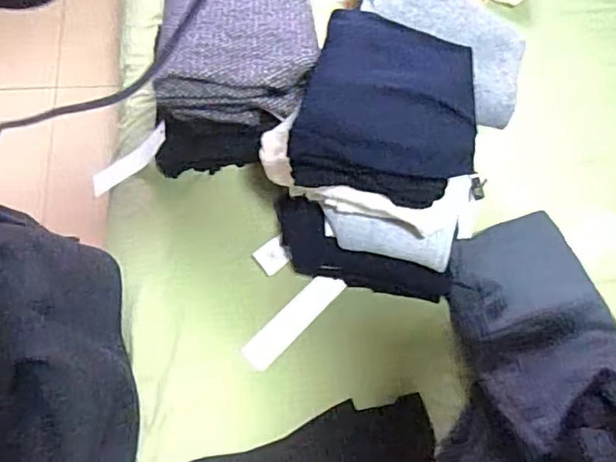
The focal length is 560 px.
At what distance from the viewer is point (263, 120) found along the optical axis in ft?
2.840

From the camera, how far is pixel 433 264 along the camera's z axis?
2.694 ft

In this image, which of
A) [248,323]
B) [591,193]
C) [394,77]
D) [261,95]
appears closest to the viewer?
[394,77]

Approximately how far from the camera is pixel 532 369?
2.747 ft

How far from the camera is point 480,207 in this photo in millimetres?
1020

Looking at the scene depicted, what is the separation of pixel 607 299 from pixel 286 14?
70.5 cm

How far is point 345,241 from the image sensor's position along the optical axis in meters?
0.839

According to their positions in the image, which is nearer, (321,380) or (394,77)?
(394,77)

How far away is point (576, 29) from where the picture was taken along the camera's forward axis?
1.126 meters

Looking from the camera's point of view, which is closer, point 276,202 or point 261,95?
point 261,95

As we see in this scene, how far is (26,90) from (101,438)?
3.927 ft

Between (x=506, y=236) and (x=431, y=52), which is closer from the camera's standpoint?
(x=431, y=52)

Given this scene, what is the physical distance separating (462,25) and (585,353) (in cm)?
51.4

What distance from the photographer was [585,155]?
1053mm

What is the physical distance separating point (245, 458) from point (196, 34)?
0.617 m

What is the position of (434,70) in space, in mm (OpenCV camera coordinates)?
(170, -217, 740)

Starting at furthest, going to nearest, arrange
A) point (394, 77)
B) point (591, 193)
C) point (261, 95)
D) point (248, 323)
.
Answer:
point (591, 193) → point (248, 323) → point (261, 95) → point (394, 77)

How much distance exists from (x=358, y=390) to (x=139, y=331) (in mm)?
349

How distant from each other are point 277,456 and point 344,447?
0.320ft

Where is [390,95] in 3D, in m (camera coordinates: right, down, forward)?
(0.109, -0.179, 0.725)

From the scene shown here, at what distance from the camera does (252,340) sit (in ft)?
2.907

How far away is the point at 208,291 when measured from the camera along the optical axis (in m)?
0.893

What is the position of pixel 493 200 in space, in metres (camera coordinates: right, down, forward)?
(0.345, -0.058, 1.028)
